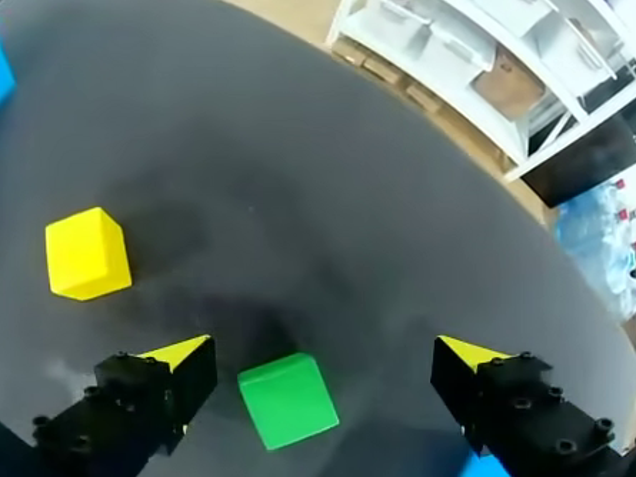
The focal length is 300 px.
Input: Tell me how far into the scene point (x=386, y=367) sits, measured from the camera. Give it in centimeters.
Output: 13.9
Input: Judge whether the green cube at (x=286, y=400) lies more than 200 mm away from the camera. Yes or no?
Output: No.
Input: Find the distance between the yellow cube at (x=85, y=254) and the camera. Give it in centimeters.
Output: 9.3
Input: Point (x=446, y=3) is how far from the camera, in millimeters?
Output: 979
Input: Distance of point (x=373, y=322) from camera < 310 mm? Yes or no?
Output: Yes.
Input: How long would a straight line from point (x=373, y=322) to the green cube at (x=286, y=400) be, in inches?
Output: 2.5
